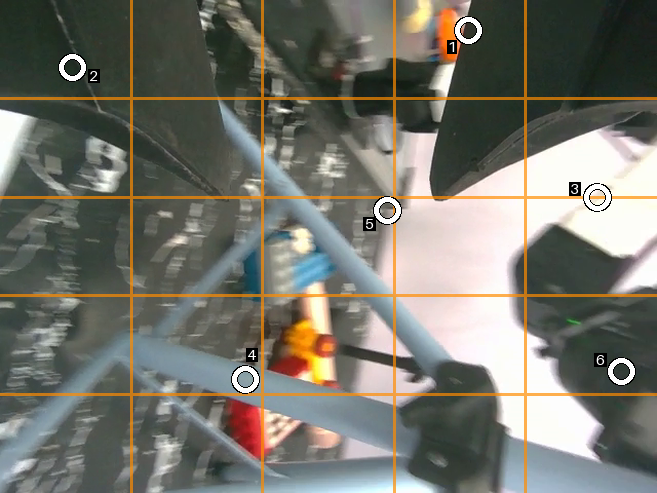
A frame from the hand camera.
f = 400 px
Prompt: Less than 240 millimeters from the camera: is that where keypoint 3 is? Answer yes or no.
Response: no

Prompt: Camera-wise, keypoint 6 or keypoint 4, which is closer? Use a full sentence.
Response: In the comparison between keypoint 6 and keypoint 4, the closer to the camera is keypoint 4.

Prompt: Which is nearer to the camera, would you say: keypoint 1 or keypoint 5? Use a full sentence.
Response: In this photo, of keypoint 1 and keypoint 5, the one closer to the camera is keypoint 1.

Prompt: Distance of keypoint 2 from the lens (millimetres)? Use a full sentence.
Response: From the viewpoint of this photo, keypoint 2 is 57 millimeters away.

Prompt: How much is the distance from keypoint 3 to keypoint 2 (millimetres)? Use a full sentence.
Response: The distance separating keypoint 3 and keypoint 2 is roughly 372 millimeters.

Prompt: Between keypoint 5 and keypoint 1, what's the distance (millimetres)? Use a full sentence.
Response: The estimated distance from keypoint 1 to keypoint 5 is 665 millimeters.

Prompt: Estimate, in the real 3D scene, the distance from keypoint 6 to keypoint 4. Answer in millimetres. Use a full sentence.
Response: The direct distance between keypoint 6 and keypoint 4 works out to 222 millimeters.

